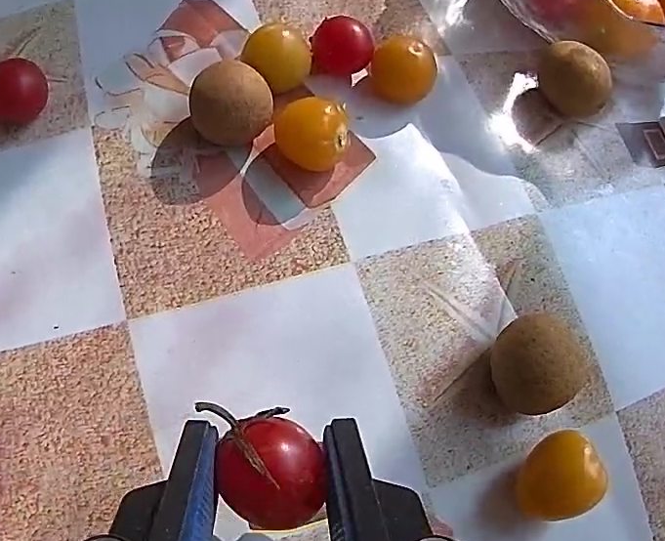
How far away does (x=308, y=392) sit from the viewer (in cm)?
15.5

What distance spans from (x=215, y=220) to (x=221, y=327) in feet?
0.106

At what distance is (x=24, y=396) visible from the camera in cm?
14.3

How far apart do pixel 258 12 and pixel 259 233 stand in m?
0.089

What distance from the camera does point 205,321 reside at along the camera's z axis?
0.158 m

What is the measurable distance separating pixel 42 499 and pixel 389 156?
0.465ft

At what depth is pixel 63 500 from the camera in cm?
13.5

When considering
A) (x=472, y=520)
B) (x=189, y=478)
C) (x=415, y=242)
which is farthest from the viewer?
(x=415, y=242)

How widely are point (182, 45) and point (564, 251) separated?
0.144 metres

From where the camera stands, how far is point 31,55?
186mm

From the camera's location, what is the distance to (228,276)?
16.4 cm

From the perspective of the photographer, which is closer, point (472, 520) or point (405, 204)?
point (472, 520)

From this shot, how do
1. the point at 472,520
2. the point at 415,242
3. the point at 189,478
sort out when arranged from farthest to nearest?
the point at 415,242, the point at 472,520, the point at 189,478

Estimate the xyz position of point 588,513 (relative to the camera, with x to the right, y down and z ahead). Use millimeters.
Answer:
(75, 68, 152)

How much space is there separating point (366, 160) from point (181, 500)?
0.123 m

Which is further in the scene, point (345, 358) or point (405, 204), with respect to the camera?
point (405, 204)

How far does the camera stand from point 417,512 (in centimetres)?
9.1

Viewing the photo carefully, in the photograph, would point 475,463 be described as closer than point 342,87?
Yes

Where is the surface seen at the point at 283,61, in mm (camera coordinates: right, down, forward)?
(-14, -64, 175)

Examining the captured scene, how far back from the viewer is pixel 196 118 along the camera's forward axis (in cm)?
16.9

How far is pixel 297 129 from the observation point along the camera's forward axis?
0.167 meters

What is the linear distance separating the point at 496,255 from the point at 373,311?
0.044 meters

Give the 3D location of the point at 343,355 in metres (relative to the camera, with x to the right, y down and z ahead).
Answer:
(0.003, 0.023, 0.160)
